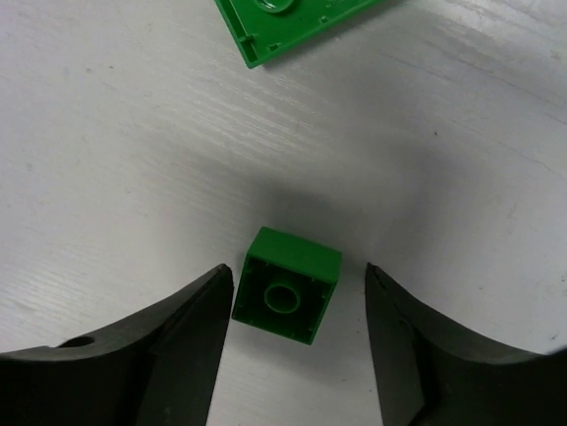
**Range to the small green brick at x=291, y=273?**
~135 millimeters

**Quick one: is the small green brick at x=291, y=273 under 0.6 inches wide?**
no

